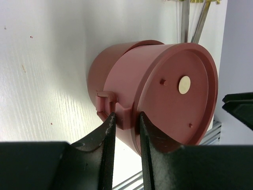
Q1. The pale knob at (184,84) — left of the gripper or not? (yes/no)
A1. No

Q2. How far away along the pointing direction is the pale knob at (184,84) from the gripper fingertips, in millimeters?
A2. 40

